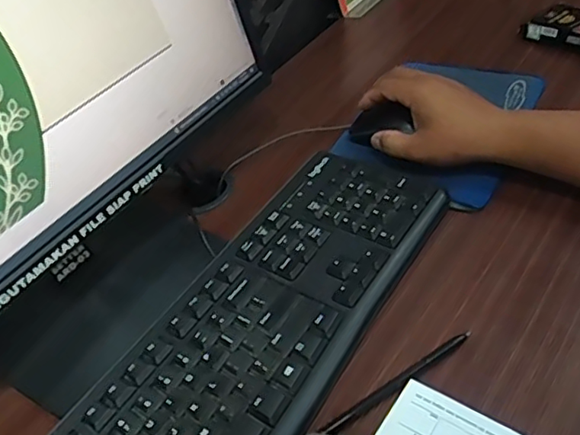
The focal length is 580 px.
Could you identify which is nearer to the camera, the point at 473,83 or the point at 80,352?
the point at 80,352

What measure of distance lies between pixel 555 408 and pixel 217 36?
0.409 meters

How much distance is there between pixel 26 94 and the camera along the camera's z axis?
1.366 feet

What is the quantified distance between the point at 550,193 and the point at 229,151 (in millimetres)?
330

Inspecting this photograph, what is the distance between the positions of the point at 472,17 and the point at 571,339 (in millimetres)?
485

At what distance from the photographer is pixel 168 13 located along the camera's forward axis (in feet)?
1.576

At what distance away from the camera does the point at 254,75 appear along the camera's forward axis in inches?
22.63

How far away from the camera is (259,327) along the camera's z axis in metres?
0.442

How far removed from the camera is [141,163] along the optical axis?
0.502 meters

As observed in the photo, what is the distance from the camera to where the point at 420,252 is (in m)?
0.466

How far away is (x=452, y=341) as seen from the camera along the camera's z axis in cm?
40.7

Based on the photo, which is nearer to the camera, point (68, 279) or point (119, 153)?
point (119, 153)

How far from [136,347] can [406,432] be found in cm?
21.4

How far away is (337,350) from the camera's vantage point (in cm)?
41.7

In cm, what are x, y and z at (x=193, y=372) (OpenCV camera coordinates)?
(-6.7, 11.0, 42.8)

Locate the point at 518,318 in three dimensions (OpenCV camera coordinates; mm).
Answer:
(168, 74, 415)

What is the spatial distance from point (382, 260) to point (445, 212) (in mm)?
79

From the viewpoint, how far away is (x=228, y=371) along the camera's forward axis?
1.383ft

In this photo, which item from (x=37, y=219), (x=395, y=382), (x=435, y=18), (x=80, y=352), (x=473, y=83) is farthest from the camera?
(x=435, y=18)

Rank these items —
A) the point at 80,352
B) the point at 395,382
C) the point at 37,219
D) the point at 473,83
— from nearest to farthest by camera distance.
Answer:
the point at 395,382 → the point at 37,219 → the point at 80,352 → the point at 473,83

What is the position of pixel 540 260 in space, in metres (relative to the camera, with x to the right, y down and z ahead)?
(0.199, 0.035, 0.443)

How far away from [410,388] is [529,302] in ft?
0.382

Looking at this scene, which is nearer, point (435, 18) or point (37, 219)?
point (37, 219)
